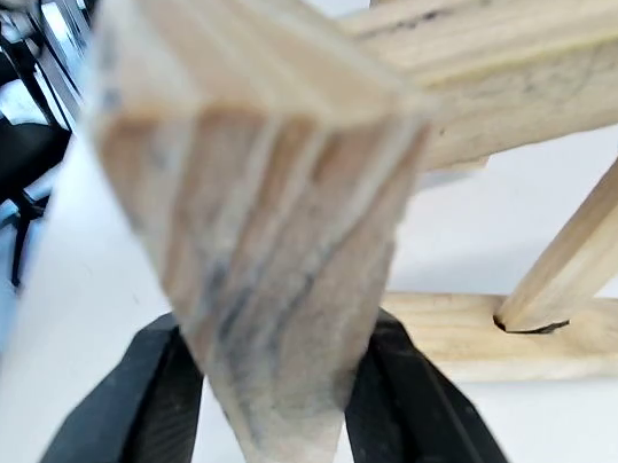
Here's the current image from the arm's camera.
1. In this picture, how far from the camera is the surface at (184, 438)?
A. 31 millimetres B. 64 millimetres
B. 64 millimetres
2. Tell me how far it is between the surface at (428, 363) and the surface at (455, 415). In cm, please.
0.9 centimetres
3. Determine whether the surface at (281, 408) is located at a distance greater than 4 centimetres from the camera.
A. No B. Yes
B. Yes
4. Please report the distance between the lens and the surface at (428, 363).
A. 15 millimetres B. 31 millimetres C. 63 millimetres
C. 63 millimetres
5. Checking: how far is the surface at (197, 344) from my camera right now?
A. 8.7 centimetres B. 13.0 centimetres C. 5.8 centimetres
C. 5.8 centimetres
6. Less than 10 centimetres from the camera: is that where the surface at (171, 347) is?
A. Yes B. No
A. Yes
